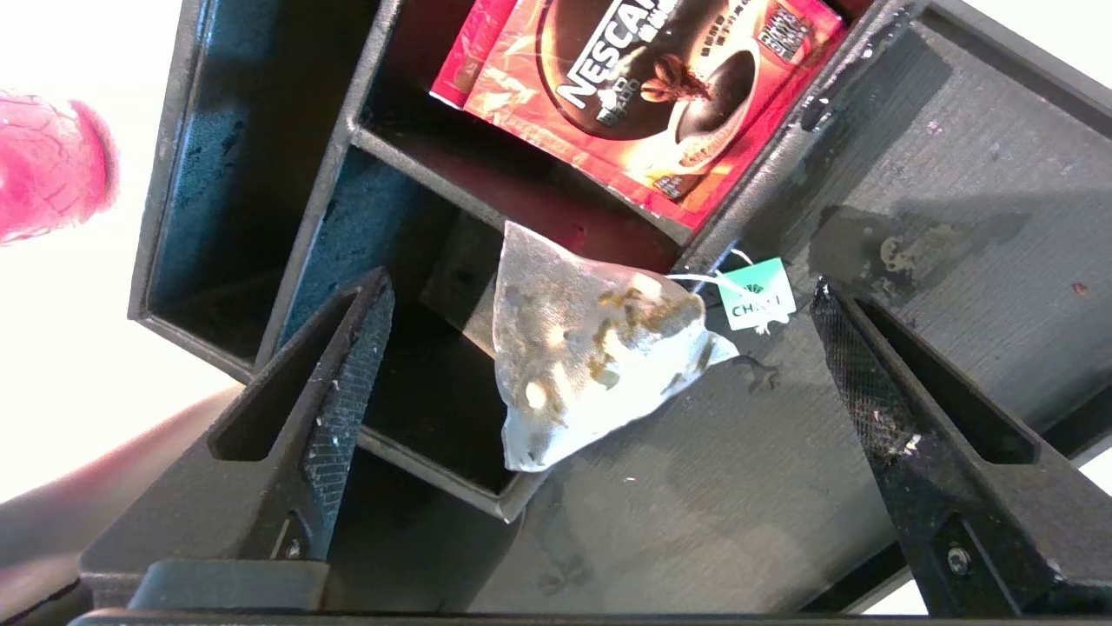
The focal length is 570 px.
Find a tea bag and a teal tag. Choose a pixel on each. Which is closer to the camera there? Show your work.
Tea bag: pixel (604, 340), depth ≈ 10.1 cm
Teal tag: pixel (758, 307), depth ≈ 18.0 cm
Compare the depths: 10.1 < 18.0
Closer: tea bag
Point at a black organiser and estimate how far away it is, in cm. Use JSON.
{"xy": [318, 183], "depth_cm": 12.7}
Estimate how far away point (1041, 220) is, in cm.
14.9
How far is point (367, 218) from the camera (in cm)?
14.6
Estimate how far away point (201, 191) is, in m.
0.138
